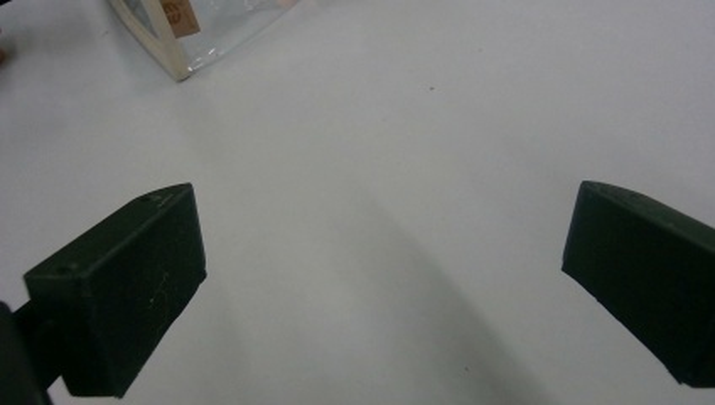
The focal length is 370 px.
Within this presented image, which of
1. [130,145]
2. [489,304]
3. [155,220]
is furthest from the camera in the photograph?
[130,145]

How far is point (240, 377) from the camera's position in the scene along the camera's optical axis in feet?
0.492

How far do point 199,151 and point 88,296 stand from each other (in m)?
0.183

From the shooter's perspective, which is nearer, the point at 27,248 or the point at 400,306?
the point at 400,306

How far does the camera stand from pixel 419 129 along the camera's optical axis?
0.205 m

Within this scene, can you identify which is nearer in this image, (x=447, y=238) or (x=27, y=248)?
(x=447, y=238)

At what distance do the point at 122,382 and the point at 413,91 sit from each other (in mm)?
201

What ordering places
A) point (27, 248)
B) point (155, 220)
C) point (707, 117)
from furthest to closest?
point (27, 248)
point (707, 117)
point (155, 220)

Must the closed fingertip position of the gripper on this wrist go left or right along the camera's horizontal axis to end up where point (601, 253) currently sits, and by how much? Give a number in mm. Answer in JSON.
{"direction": "right", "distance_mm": 44}

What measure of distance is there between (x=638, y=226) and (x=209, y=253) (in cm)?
17.3

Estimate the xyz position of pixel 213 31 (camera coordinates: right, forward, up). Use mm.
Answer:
(-116, 296, 139)

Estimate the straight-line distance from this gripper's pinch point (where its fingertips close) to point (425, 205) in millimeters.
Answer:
70

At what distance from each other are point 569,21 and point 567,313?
193 millimetres

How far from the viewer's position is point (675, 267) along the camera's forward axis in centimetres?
6.4

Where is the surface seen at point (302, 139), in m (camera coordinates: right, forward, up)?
(-0.032, 0.215, 0.037)

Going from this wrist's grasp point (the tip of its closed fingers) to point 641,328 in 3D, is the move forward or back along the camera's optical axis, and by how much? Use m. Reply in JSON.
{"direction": "back", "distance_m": 0.041}

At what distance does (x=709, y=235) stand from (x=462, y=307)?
96 millimetres

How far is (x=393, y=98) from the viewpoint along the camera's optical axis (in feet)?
0.726

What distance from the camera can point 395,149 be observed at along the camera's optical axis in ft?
0.657

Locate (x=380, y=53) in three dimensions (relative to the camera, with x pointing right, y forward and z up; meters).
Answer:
(0.016, 0.247, 0.101)

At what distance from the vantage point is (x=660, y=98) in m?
0.190

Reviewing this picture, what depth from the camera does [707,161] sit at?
6.54 inches

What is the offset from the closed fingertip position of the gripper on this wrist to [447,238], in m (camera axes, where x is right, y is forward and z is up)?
(0.033, 0.055, -0.010)

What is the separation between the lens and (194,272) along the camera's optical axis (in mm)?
84

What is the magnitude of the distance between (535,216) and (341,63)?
159 millimetres

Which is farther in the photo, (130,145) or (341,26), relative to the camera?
(341,26)

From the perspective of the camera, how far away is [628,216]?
7.2 cm
